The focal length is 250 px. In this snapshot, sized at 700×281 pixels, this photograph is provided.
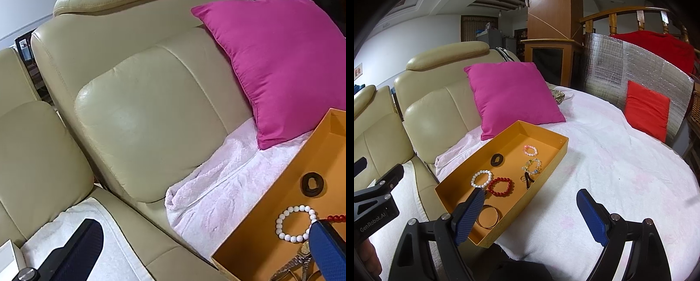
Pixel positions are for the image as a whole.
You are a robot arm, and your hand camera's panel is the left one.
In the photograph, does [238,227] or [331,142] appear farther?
[331,142]

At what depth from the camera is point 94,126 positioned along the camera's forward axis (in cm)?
48.6

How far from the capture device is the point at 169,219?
1.499 ft

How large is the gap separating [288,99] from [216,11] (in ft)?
0.851

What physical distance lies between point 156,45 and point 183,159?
0.268 meters

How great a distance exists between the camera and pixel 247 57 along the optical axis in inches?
18.46

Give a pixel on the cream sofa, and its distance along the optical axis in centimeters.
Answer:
(131, 99), 48.7 centimeters

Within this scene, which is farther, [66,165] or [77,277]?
[66,165]

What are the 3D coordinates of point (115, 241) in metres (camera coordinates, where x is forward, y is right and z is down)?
(0.404, -0.104, 0.174)

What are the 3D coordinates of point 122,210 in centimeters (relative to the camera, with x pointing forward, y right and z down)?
(50.5, -10.8, 14.4)

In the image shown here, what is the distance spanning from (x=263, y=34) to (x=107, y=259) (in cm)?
51.4

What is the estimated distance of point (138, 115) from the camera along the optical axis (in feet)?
1.589

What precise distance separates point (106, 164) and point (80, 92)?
161mm

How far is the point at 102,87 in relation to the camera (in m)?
0.488

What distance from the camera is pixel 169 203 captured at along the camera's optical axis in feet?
1.540

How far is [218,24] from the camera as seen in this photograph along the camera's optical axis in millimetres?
506

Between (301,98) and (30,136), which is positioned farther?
(30,136)

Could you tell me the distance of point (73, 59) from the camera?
511mm
